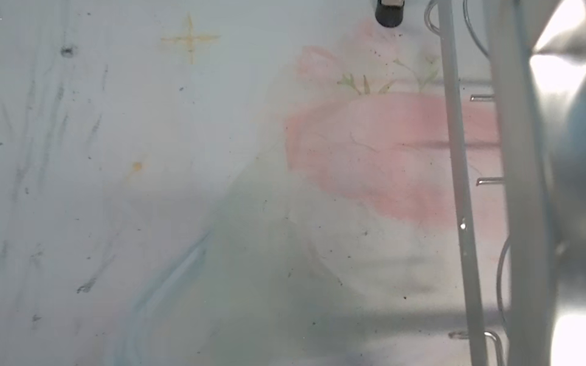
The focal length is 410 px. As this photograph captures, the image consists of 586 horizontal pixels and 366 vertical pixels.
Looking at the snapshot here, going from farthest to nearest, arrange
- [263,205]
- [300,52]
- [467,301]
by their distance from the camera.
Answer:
[300,52] → [263,205] → [467,301]

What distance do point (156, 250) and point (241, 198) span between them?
46 millimetres

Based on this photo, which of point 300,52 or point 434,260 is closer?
point 434,260

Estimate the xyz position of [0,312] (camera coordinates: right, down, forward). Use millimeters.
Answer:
(-127, 56, 211)

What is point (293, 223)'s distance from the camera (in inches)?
8.42

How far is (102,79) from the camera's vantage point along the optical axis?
0.26 metres

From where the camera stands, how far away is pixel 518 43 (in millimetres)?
60

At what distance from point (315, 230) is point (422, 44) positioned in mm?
126

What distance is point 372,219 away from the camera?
0.690 feet

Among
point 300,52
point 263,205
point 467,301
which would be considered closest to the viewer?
point 467,301

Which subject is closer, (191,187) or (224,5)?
(191,187)

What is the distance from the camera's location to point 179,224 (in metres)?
0.22

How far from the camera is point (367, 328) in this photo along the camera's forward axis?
0.19 meters

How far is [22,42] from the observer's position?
273mm

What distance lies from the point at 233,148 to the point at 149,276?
0.07 m

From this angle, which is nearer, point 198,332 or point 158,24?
point 198,332

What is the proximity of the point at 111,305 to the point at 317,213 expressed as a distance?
0.10 meters

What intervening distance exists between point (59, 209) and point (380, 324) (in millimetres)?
162

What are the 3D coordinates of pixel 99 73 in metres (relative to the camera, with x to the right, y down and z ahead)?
(-0.095, -0.048, 0.262)

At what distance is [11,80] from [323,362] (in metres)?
0.21

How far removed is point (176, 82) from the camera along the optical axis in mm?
256

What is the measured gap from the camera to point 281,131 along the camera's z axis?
237mm

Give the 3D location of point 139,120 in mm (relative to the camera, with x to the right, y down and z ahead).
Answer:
(-75, -26, 247)
